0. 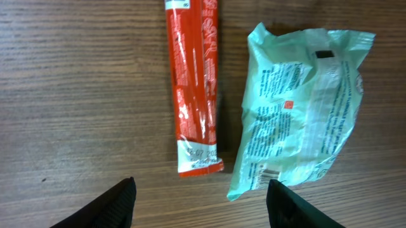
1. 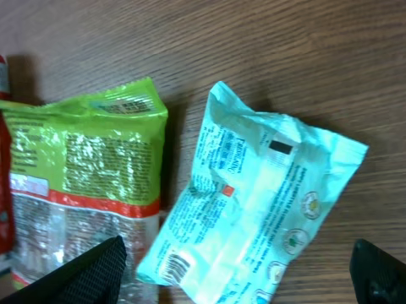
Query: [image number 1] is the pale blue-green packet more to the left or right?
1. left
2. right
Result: 2.
